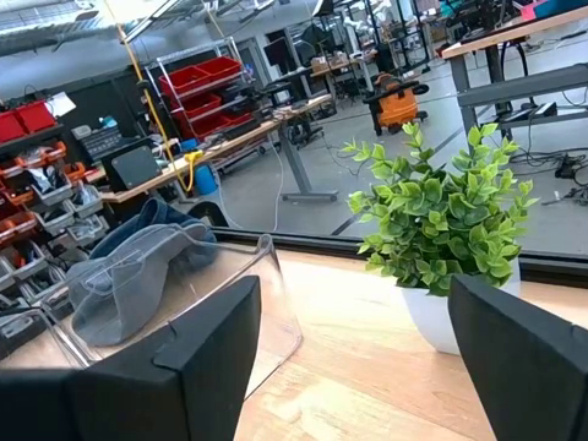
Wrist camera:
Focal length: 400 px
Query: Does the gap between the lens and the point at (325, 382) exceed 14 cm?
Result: yes
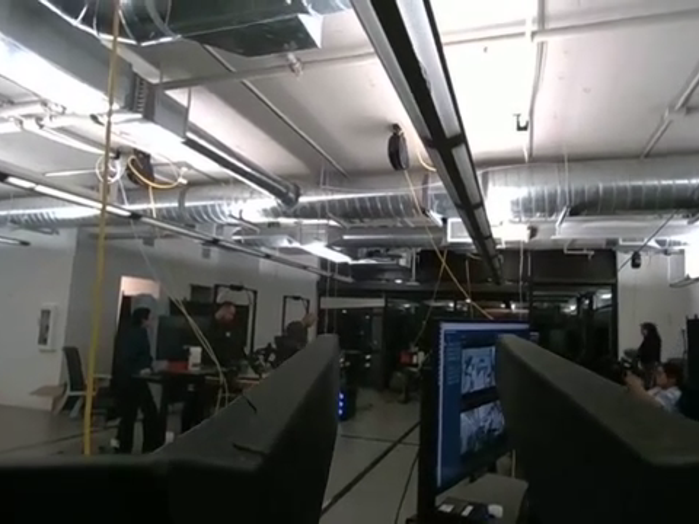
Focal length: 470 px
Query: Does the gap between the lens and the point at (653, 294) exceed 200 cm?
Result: yes
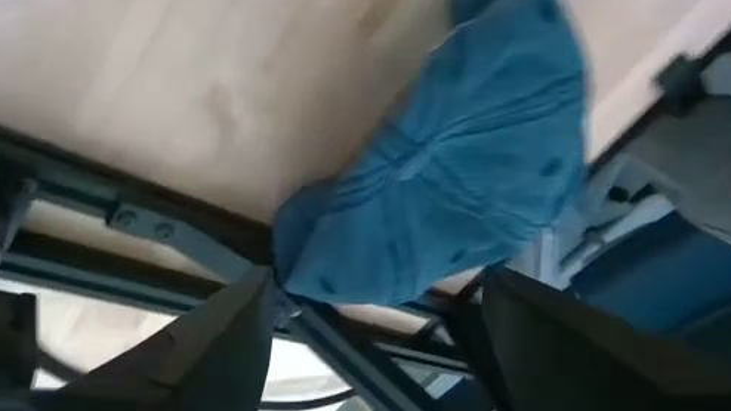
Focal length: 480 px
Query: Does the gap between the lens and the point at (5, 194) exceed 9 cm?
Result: yes
